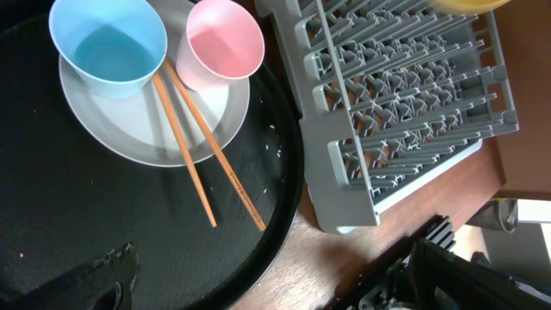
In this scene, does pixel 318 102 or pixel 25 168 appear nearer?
pixel 25 168

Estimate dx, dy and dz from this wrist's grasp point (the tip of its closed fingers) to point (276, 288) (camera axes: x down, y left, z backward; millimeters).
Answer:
(139, -2, -268)

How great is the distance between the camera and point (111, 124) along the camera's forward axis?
276 mm

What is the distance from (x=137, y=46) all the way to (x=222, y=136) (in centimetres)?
12.6

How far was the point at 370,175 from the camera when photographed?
0.451 metres

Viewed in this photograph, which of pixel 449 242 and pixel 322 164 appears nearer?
pixel 322 164

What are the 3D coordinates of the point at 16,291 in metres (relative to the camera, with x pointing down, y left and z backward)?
(0.113, 0.216, -0.232)

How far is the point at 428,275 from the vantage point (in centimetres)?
8.5

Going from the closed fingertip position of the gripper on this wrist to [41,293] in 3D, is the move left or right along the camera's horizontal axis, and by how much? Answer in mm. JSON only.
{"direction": "left", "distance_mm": 51}

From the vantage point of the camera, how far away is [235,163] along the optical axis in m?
0.345

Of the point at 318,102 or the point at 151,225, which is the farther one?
the point at 318,102

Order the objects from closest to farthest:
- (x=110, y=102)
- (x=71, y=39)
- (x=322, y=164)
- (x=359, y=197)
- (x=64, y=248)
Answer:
(x=71, y=39)
(x=64, y=248)
(x=110, y=102)
(x=359, y=197)
(x=322, y=164)

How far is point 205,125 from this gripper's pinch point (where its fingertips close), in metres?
0.233

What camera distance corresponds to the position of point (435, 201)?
570mm

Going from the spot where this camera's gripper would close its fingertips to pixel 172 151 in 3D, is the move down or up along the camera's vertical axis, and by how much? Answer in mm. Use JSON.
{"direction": "up", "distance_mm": 39}

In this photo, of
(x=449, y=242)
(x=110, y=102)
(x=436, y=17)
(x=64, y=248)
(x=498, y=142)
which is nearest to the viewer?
(x=64, y=248)

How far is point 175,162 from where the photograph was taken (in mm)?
294

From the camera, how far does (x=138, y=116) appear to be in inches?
11.44

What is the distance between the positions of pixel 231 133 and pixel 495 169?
75.4 cm

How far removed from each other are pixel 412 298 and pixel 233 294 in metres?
0.280

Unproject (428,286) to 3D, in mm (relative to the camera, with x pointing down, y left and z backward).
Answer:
(40, -47, -85)

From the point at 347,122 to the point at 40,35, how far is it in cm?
31.3

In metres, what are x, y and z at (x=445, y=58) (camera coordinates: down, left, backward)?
(-0.211, -0.370, -0.604)

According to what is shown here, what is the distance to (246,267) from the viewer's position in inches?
13.31

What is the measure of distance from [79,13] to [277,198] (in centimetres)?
27.6

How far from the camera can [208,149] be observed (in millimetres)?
315

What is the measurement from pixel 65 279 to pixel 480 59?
758 millimetres
